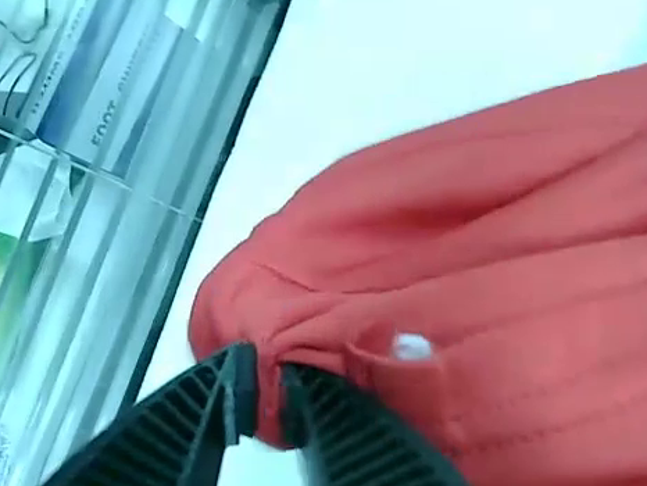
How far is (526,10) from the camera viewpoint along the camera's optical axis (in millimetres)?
270

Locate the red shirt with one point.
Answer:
(510,358)

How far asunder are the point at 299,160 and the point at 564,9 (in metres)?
0.139

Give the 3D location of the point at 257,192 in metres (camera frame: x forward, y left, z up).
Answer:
(0.347, 0.037, 0.028)

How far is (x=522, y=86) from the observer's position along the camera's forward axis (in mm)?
260

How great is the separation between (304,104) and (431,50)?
0.253 feet

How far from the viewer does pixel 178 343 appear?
345mm

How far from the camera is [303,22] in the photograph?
1.219ft

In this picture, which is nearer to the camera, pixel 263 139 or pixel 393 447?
pixel 393 447

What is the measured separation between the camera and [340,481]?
3.55 inches

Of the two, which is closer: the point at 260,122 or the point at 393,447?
the point at 393,447

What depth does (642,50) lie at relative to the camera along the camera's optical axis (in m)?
0.236

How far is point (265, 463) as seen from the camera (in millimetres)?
278

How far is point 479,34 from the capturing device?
11.09 inches

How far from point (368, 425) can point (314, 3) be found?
31.6 cm

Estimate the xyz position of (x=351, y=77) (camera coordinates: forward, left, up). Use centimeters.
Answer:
(33.0, -1.4, 8.5)

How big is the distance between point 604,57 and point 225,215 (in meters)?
0.203
